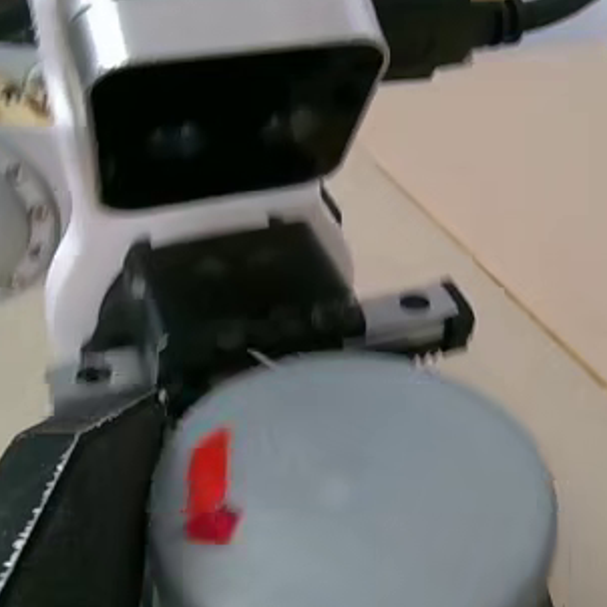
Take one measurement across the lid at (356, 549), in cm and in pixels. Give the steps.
Actual size ~ 4.4 cm
Edges: (150, 535), (551, 564)
Size in pixels = sqrt((551 - 150)**2 + (564 - 535)**2) = 402 px
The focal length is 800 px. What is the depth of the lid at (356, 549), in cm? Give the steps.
Distance from the camera = focal length * actual size / size in pixels = 800 * 4.4 / 402 = 8.8 cm
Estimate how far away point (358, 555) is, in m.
0.084
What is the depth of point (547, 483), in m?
0.096
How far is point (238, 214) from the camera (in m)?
0.146
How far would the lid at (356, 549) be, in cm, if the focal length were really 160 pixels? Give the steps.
Distance from the camera = focal length * actual size / size in pixels = 160 * 4.4 / 402 = 1.8 cm
